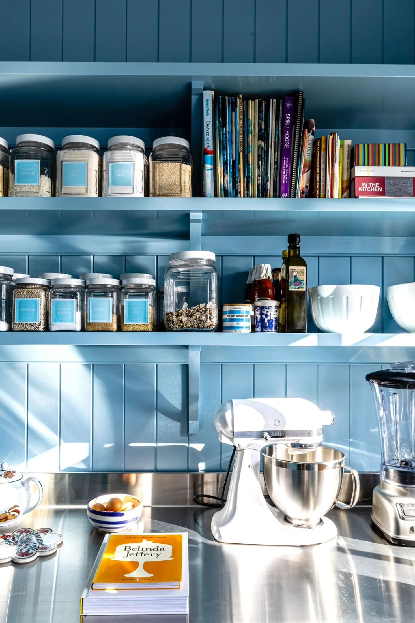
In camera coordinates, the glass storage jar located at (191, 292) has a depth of 5.7 ft.
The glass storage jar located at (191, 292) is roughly 0.5 ft across.
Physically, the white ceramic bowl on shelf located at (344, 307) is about 0.6 ft in length.
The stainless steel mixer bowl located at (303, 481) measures 0.7 ft across.
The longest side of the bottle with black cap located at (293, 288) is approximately 0.9 ft.
